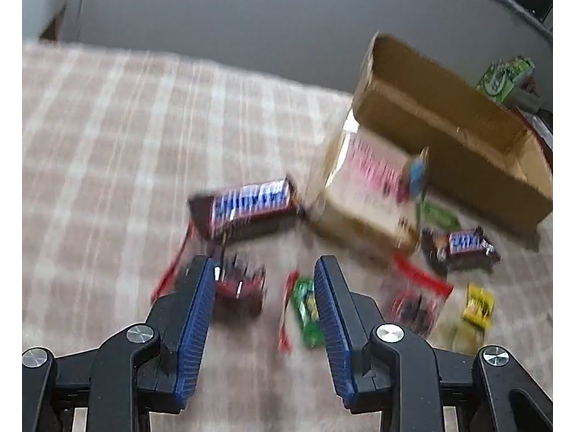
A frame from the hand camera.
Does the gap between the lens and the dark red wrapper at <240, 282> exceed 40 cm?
No

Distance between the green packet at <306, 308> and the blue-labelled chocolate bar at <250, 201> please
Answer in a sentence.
I'd say 7.4 cm.

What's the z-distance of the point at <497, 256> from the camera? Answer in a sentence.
It's about 29.3 cm away.

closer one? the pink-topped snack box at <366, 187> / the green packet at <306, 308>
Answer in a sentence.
The green packet sits closer.

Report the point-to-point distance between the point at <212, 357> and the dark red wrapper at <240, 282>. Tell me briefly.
Approximately 4.4 cm.

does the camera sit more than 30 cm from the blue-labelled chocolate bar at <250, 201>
No

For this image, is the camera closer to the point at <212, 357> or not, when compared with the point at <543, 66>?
Yes

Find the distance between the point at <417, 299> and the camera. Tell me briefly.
Estimated at 21.2 cm.

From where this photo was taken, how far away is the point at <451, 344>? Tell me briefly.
23.3 cm from the camera.

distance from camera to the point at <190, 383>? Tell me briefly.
Approximately 7.4 cm.

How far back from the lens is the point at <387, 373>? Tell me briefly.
About 7.3 cm from the camera.

